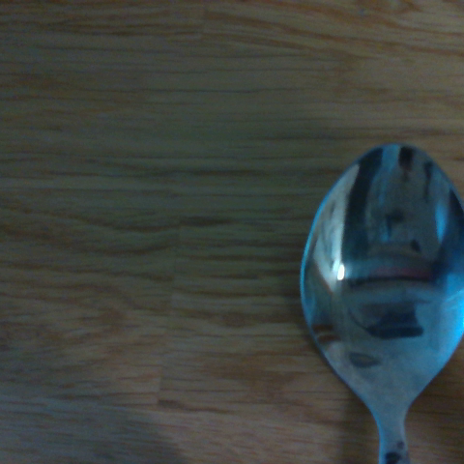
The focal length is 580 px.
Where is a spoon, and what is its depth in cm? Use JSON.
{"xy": [389, 273], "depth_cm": 14.8}
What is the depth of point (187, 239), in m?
0.176
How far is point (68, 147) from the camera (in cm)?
18.2
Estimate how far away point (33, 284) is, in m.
0.174
